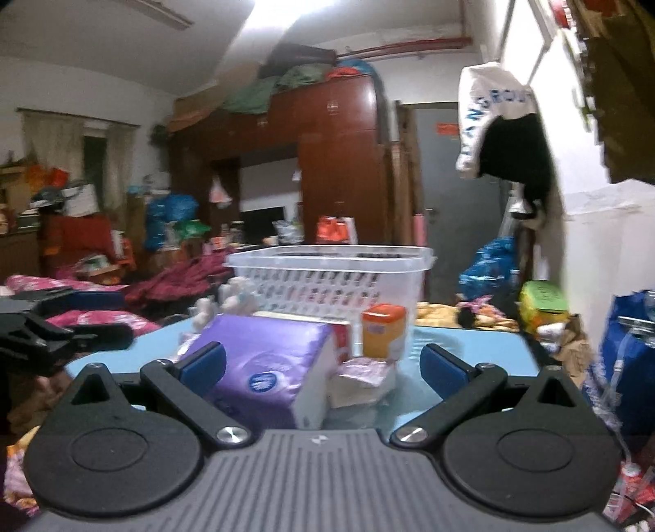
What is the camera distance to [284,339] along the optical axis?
0.228 meters

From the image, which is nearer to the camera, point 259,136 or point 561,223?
point 561,223

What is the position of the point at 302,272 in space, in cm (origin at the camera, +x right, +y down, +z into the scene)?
(-2.7, -0.4, 34.5)

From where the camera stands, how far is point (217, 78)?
9.552ft

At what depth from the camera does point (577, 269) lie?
32.36 inches

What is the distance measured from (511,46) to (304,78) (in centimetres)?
190.7

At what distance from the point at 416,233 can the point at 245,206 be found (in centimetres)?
197.7

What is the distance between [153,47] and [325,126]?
7.536 feet

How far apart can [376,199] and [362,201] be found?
4.69 inches

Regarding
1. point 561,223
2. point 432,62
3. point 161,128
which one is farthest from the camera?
point 161,128

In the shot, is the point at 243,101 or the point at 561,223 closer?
the point at 561,223

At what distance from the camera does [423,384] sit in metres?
0.303

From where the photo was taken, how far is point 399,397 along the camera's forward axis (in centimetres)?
28.2

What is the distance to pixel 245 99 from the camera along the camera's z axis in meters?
2.700

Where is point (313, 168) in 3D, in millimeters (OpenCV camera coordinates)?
(-113, -945, 2599)

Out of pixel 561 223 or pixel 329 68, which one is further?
pixel 329 68

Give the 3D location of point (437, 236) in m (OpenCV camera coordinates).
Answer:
(0.965, -0.345, 2.549)

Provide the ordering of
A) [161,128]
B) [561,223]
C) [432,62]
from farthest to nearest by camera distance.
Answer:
[161,128] → [432,62] → [561,223]

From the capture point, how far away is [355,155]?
2.430 m

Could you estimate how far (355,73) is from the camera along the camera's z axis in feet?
7.512

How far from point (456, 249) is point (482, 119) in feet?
5.295

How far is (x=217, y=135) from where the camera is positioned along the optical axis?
2943 millimetres

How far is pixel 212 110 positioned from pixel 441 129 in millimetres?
2428
